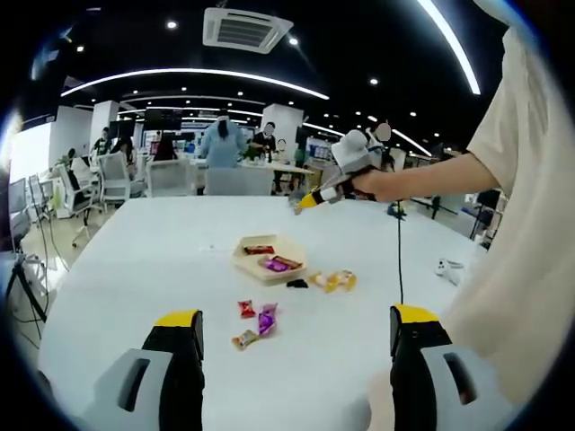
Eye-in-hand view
pixel (304, 139) depth (inches):
158.4
pixel (209, 353) depth value (inches):
9.2
pixel (360, 378) depth estimate (inches):
8.7
camera depth of pixel (357, 250) (inches):
26.9
pixel (163, 241) / pixel (360, 378) distance (inches):
24.9
est. distance pixel (304, 139) to pixel (206, 243) (inches):
157.2
distance camera to pixel (163, 241) (inches):
20.1
pixel (382, 175) z-depth (inches):
13.0
